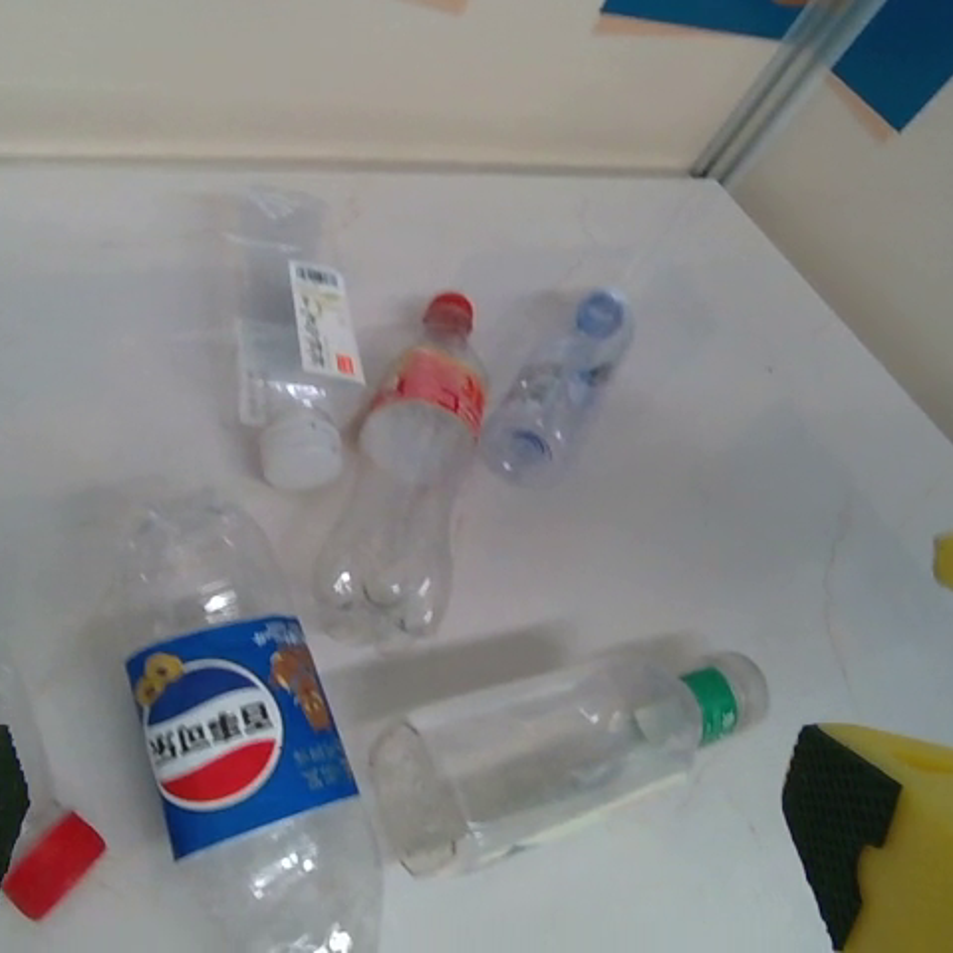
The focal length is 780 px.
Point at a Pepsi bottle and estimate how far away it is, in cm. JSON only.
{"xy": [255, 783], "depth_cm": 27.7}
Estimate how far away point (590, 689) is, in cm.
34.6
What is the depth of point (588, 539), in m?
0.46
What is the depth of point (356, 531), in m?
0.35
